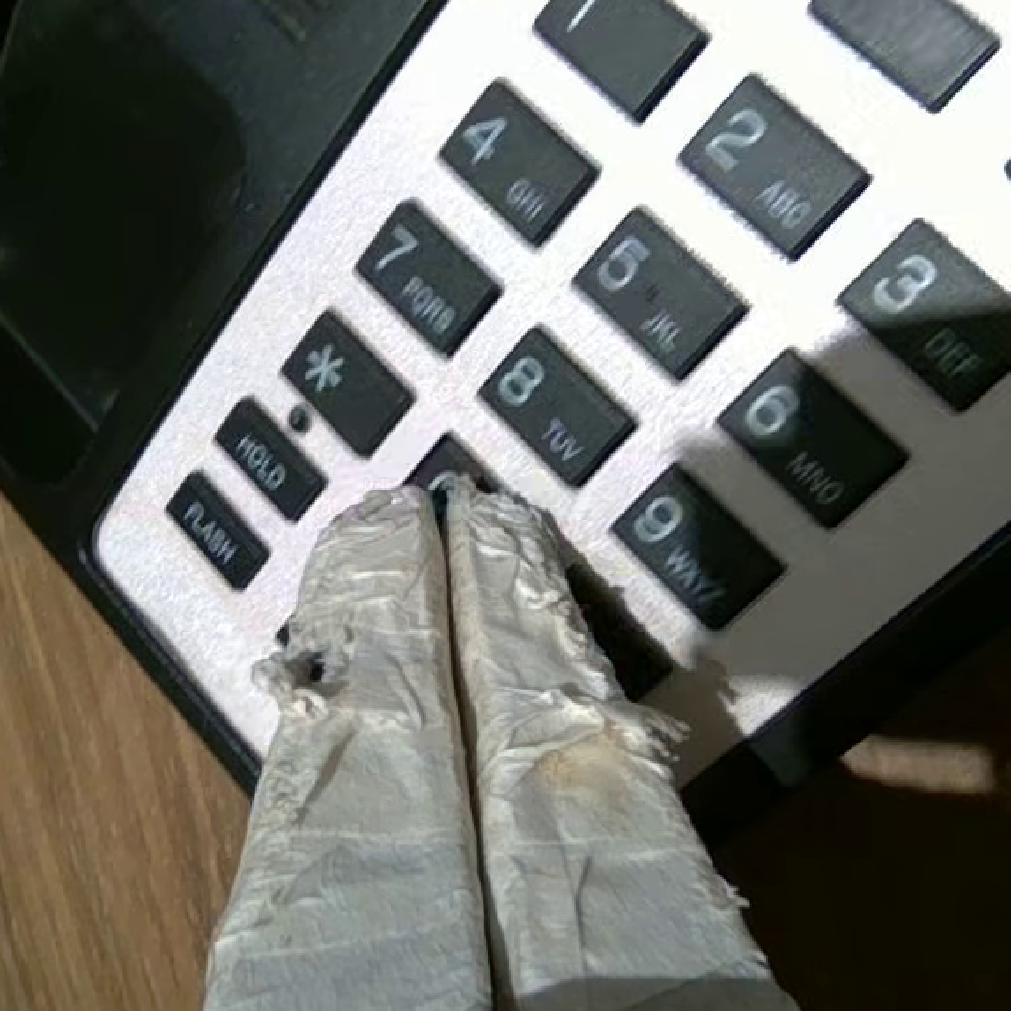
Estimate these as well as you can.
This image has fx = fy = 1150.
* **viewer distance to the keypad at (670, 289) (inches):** 4.3
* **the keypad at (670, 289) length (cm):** 1.5
